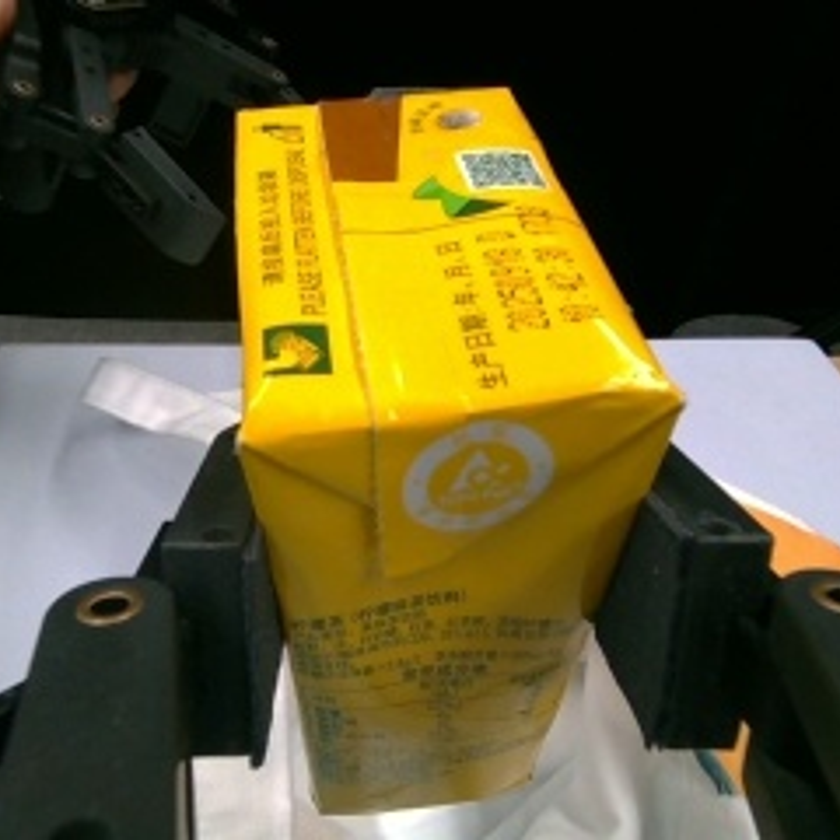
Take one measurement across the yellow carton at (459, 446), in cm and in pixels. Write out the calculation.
Real size ≈ 4.0 cm
Edges: (248, 466), (673, 426)
Size in the image = √((673 - 248)² + (466 - 426)²) = 427 px
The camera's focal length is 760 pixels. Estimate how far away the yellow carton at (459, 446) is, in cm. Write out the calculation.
Distance = focal length × real size / size in the image = 760 × 4.0 / 427 = 7.1 cm
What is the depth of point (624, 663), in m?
0.083
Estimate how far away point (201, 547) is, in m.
0.069
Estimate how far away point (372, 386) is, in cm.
6.7
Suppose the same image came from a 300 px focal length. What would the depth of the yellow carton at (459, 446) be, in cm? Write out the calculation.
Distance = focal length × real size / size in the image = 300 × 4.0 / 427 = 2.8 cm
